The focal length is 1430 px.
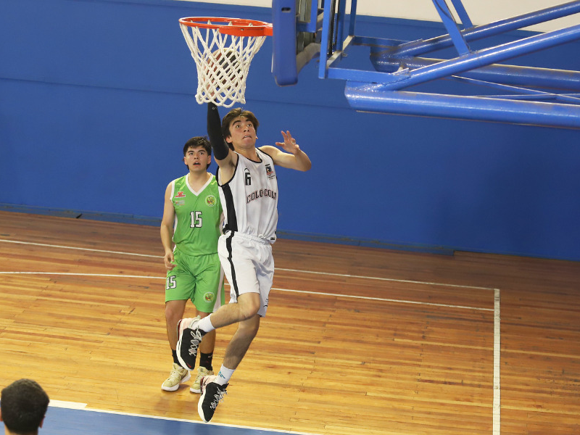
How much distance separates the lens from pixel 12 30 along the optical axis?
2014cm

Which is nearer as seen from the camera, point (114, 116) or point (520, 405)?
point (520, 405)

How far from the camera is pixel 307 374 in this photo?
457 inches

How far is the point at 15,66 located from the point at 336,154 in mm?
4717

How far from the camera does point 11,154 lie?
20.8 m

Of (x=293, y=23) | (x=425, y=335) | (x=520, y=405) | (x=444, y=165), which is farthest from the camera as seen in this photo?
(x=444, y=165)

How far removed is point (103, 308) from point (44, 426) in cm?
451

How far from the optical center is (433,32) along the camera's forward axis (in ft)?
62.8

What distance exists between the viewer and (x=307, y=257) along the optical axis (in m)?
18.5

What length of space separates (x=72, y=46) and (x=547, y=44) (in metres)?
13.9

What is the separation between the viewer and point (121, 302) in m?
14.2

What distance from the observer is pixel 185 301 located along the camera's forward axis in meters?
10.5

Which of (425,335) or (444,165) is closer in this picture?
(425,335)

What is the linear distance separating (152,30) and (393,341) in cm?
809

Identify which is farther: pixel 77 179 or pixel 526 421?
pixel 77 179

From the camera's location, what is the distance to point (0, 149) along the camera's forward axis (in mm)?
20782

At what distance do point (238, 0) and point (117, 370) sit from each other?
31.4 ft

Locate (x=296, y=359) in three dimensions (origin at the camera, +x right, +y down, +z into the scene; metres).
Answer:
(0.06, 1.21, 12.15)

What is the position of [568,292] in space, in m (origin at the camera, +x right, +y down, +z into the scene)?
(3.30, 0.89, 16.96)

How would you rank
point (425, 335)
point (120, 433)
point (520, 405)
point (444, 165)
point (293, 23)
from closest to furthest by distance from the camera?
1. point (293, 23)
2. point (120, 433)
3. point (520, 405)
4. point (425, 335)
5. point (444, 165)

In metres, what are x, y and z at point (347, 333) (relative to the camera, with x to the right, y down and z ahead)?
(0.54, 1.10, 13.51)

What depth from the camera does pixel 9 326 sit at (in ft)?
41.3

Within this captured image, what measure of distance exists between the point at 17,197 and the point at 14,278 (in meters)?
6.05
